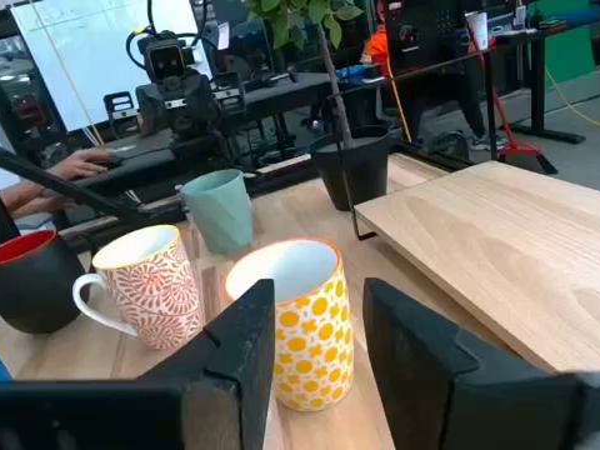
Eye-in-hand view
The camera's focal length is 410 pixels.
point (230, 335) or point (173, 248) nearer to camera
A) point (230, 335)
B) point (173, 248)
A
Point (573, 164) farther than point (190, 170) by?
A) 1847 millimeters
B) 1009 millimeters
A
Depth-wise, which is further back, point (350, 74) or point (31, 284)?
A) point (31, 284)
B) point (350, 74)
B
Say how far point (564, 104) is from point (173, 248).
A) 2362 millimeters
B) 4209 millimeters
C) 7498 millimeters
B
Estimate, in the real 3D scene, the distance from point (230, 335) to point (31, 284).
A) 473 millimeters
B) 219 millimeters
A
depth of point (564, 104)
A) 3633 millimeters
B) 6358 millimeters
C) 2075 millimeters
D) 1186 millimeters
A
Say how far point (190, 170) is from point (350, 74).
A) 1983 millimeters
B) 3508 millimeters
A
